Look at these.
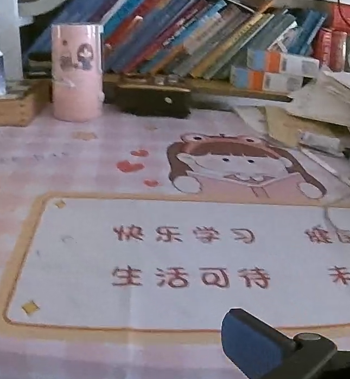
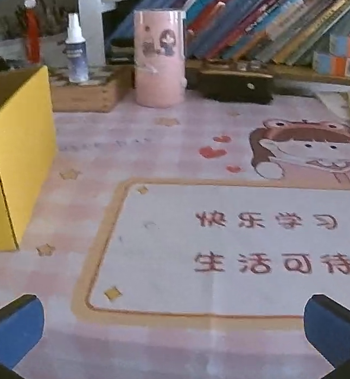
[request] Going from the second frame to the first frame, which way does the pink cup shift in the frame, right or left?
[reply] Left.
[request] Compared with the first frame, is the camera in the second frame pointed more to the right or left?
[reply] Left.
